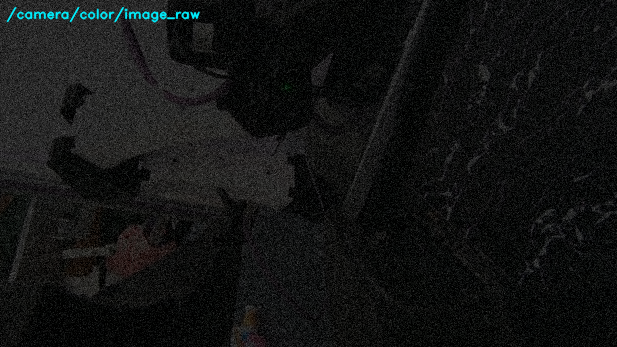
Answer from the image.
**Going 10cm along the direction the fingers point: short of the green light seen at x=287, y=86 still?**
Yes.

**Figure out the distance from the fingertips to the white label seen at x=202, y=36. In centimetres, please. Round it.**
16cm.

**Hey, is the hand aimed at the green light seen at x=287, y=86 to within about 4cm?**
No.

